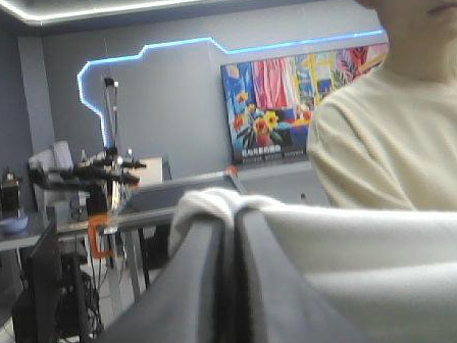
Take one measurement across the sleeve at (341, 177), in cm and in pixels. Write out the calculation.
Actual size ≈ 8.0 cm
Edges: (325, 190), (369, 155)
Size in the image = √((369 - 325)² + (190 - 155)²) = 56 px
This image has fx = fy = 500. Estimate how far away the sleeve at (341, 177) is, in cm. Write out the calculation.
Depth = focal length × actual size / size in the image = 500 × 8.0 / 56 = 71.4 cm
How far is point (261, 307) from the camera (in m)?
0.076
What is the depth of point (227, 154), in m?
5.081
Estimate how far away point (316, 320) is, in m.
0.073
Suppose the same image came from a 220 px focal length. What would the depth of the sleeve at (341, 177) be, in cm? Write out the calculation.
Depth = focal length × actual size / size in the image = 220 × 8.0 / 56 = 31.4 cm
